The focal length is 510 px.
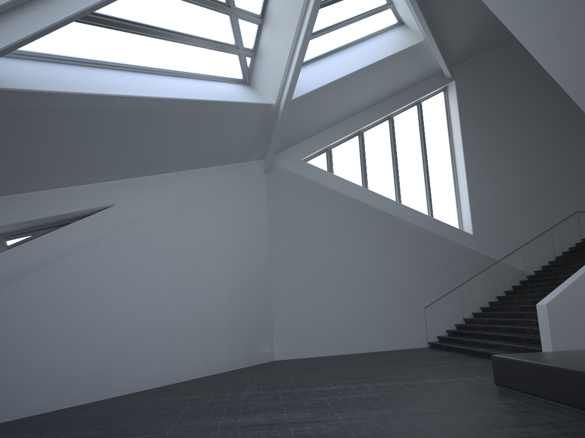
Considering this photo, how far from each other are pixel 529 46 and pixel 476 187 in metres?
7.63

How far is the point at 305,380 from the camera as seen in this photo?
399 inches

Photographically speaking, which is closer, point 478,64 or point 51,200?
point 51,200

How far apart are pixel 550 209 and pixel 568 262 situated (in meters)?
3.04

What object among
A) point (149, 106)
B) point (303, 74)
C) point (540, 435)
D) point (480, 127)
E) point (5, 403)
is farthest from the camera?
point (480, 127)

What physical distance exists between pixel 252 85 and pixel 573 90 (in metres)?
7.99

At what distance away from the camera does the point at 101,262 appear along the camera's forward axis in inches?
370

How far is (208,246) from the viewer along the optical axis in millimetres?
12447

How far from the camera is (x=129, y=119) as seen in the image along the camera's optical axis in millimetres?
9452

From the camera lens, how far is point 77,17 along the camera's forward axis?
6.80 metres

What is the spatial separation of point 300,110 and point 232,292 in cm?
571

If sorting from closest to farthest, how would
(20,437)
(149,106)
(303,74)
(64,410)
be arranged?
(20,437)
(64,410)
(149,106)
(303,74)

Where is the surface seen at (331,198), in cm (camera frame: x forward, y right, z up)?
(1619, 125, 65)

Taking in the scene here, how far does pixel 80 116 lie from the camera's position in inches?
332

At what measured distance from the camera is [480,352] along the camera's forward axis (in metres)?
12.6

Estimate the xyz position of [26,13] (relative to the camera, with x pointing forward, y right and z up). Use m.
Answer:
(6.38, -3.35, 2.59)

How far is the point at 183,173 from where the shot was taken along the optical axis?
1214 centimetres

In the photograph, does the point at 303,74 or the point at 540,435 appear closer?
the point at 540,435

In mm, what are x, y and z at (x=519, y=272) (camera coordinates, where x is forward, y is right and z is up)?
(18316, 8189, -1931)

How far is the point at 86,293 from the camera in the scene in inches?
355

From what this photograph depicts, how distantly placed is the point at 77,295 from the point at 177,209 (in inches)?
132

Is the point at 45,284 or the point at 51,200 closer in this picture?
the point at 45,284

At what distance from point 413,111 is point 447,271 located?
6.02m
